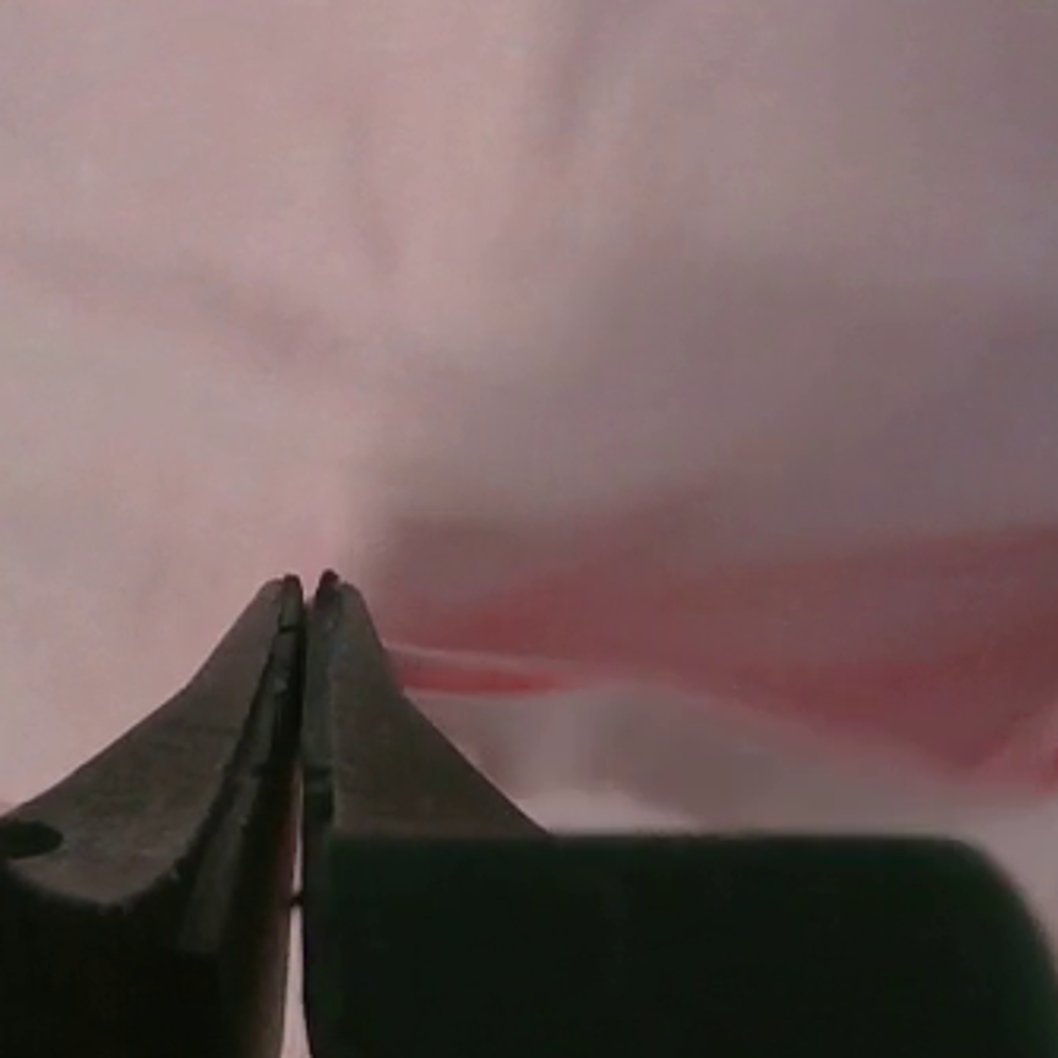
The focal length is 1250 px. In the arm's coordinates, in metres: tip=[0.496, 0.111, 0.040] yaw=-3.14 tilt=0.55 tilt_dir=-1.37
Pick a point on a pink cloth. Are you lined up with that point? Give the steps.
Pink cloth: at (683, 191)
Spot straight below the gripper: (333, 543)
Gap right in the picture: about 0.042 m
Gap up in the picture: about 0.048 m
Picture right, in the arm's axes = (cos(yaw), sin(yaw)) = (cos(-3.14), sin(-3.14)) = (-1.000, -0.002)
Picture up, in the arm's axes = (-sin(yaw), cos(yaw)) = (0.002, -1.000)
Move = gap right * picture right + gap up * picture up = 0.042 * (-1.000, -0.002) + 0.048 * (0.002, -1.000) = (-0.042, -0.048) m
Goal = tip + move = (0.496, 0.111) + (-0.042, -0.048) = (0.454, 0.063) m
Length of the move = sqrt((-0.042)^2 + (-0.048)^2) = 0.064 m
Lined up (within 0.02 m)? 0.064 >= 0.02, so no
